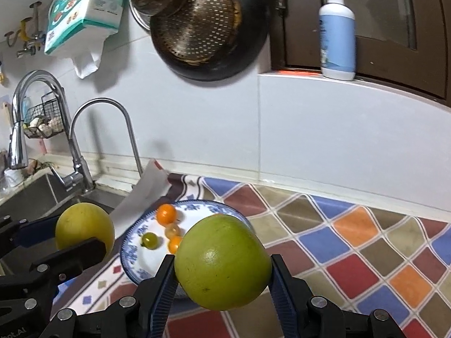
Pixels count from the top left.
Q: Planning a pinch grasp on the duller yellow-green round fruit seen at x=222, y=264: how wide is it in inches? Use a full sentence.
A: A grasp on the duller yellow-green round fruit seen at x=222, y=264 requires a jaw opening of about 1.7 in.
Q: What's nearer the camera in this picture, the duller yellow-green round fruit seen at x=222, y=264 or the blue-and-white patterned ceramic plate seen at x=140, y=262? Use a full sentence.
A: Looking at the duller yellow-green round fruit seen at x=222, y=264 and the blue-and-white patterned ceramic plate seen at x=140, y=262, what sits nearer the lens is the duller yellow-green round fruit.
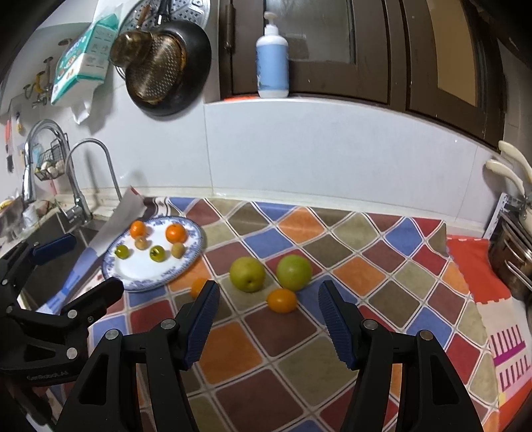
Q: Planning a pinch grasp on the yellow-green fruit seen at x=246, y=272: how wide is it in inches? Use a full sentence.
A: A grasp on the yellow-green fruit seen at x=246, y=272 requires a jaw opening of about 1.9 in.
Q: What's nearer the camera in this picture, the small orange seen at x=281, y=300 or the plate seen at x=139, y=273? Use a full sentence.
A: Looking at the small orange seen at x=281, y=300 and the plate seen at x=139, y=273, what sits nearer the lens is the small orange.
